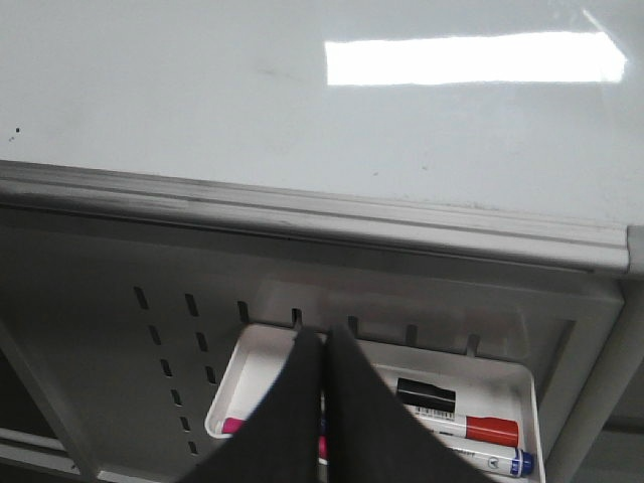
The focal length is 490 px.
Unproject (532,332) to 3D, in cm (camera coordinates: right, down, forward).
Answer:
(13.0, 6.4, 31.3)

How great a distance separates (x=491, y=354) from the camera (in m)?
0.336

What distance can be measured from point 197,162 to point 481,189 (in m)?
0.135

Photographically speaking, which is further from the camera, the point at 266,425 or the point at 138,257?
the point at 138,257

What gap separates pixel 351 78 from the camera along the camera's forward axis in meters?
0.238

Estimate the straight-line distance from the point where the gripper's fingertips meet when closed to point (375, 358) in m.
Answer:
0.243

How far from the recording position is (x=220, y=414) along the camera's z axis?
1.035ft

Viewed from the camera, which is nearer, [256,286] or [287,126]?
[287,126]

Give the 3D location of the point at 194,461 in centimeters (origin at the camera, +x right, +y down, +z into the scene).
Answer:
(-13.9, 24.4, 52.6)

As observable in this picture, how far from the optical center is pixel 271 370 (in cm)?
34.5

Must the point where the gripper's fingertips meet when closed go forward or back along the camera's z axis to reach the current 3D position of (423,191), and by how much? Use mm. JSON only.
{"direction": "forward", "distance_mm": 107}

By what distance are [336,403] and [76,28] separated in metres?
0.261

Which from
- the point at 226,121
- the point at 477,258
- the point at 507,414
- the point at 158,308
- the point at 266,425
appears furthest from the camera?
the point at 158,308

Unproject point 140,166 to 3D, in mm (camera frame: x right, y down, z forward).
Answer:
(-92, -32, 245)

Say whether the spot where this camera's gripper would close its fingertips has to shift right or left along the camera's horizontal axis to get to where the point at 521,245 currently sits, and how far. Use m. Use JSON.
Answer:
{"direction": "right", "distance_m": 0.083}

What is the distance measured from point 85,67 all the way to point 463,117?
194mm

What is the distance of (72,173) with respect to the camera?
0.815 ft

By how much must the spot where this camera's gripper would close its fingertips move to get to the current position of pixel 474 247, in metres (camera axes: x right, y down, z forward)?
(0.064, -0.025, 0.099)

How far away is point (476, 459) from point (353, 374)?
250 mm

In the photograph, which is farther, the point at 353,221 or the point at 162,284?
the point at 162,284

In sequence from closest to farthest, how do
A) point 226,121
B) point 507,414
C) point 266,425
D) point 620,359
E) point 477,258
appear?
point 266,425, point 477,258, point 226,121, point 620,359, point 507,414

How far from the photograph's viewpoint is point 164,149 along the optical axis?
245 millimetres

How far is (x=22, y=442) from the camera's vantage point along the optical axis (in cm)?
58.1

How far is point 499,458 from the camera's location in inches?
11.61

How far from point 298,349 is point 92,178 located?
0.622 feet

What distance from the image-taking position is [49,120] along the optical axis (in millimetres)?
257

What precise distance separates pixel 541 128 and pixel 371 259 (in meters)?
0.109
